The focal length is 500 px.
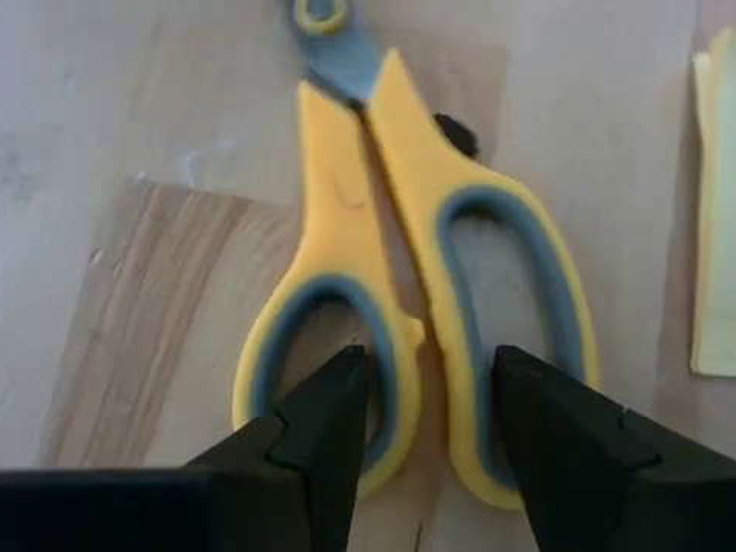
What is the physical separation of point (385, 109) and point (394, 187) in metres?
0.015

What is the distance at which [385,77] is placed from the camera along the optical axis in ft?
0.319

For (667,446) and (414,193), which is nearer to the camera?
(667,446)

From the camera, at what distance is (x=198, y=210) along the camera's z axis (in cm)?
9.7

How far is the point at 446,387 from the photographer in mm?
96

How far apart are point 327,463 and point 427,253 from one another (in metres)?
0.044

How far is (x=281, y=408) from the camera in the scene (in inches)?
2.94

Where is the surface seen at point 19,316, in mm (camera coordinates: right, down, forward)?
(-66, 8, 96)

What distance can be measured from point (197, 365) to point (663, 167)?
9.9 cm

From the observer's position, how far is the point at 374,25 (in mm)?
99

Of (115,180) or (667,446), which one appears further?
(115,180)

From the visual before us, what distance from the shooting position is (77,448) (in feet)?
0.313

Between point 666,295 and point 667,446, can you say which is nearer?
point 667,446

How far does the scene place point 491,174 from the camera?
95 mm

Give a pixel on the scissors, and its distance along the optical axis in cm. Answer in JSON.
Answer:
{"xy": [451, 307], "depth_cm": 9.4}

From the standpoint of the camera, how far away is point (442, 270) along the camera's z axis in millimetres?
94

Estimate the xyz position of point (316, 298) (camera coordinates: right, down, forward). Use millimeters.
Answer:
(-10, 4, 95)

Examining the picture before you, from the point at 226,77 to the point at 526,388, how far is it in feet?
0.267
